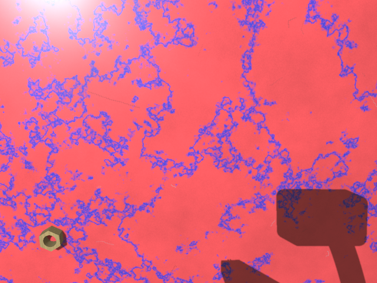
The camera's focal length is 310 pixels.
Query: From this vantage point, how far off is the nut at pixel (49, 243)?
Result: 0.244 m
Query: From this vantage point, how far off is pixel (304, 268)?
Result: 0.277 m
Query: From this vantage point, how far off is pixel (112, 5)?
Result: 0.213 m
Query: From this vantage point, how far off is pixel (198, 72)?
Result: 0.229 m
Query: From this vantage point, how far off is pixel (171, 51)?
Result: 0.224 m
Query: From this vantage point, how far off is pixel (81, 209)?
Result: 0.245 m
